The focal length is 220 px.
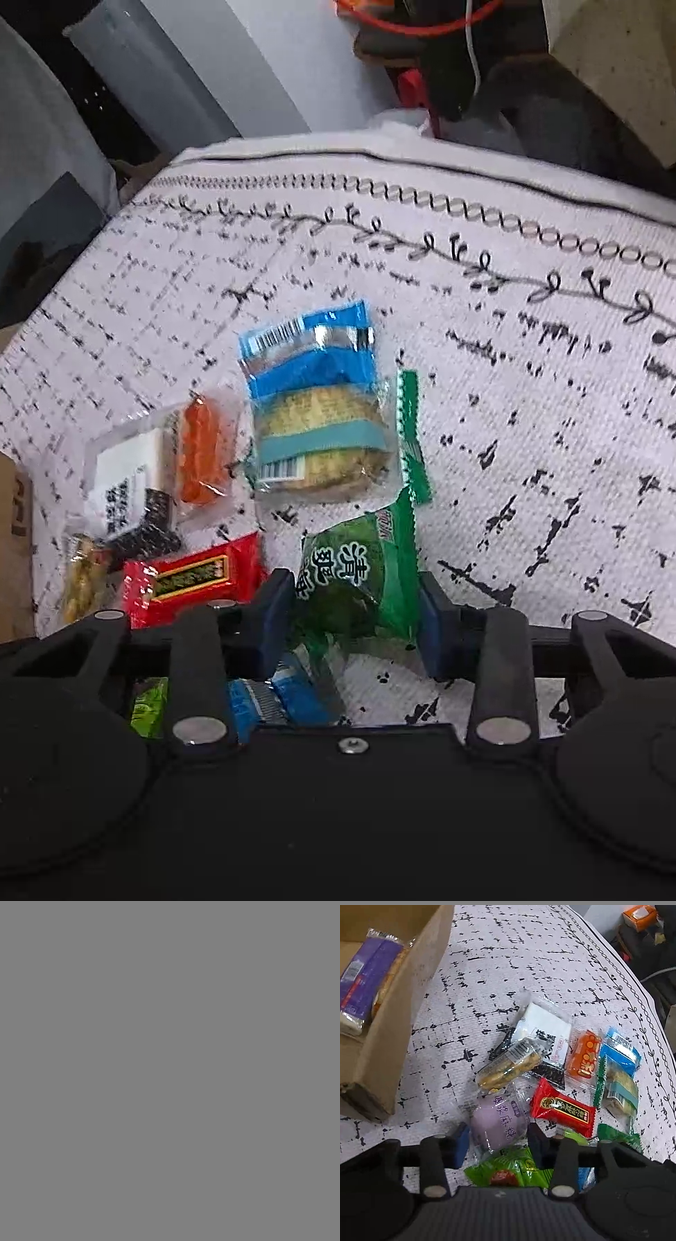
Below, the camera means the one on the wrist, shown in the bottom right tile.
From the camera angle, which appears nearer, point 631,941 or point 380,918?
point 380,918

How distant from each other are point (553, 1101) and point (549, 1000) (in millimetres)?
121

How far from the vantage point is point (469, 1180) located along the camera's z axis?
5.77 inches

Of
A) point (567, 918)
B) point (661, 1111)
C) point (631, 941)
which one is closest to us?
point (661, 1111)

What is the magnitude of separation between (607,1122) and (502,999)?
168 millimetres

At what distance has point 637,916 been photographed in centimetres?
57.7

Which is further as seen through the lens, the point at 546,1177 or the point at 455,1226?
the point at 546,1177

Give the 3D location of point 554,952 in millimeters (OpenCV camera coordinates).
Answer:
(70, -178, 283)

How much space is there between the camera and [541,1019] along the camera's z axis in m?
0.195

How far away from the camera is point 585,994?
26.4 cm

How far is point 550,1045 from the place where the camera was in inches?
7.34

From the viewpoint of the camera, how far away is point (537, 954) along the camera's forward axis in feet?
0.872

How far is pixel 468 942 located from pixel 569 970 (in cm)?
14.1

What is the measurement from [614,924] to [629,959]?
238mm

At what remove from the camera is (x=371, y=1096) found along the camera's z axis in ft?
0.278

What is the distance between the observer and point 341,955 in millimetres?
165

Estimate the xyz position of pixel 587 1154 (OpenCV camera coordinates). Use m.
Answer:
(0.037, 0.037, 0.090)

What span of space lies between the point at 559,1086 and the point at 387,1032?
0.469 feet

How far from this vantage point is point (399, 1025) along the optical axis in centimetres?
11.4

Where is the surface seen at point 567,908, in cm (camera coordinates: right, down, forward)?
(13.3, -36.0, 36.6)

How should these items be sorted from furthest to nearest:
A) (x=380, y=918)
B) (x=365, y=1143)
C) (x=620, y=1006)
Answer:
(x=620, y=1006) > (x=380, y=918) > (x=365, y=1143)

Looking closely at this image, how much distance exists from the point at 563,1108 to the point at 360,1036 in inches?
6.94

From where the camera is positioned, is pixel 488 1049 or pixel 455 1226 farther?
pixel 488 1049
